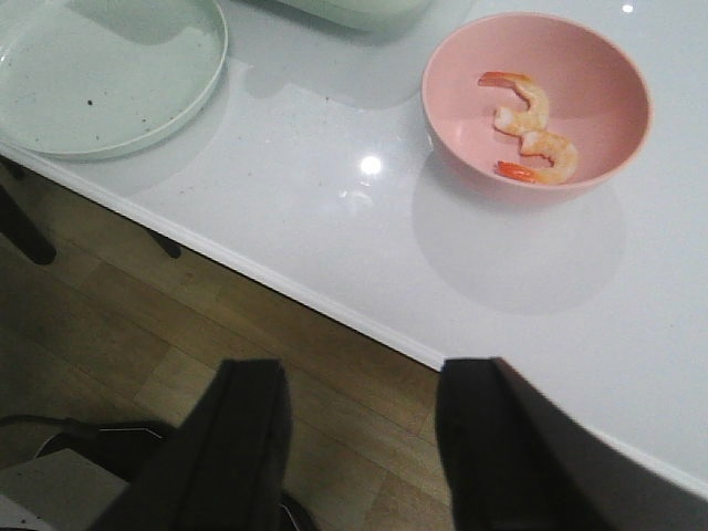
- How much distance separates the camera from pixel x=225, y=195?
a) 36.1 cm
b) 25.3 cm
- a)
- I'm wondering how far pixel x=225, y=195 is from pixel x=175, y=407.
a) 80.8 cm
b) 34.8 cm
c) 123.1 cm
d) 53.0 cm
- a)
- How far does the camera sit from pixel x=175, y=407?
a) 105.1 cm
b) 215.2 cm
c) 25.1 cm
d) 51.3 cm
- a)
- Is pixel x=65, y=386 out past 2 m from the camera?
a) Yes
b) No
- b)
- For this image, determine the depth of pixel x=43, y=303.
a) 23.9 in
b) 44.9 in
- b)
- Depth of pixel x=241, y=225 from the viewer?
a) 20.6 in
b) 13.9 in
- b)
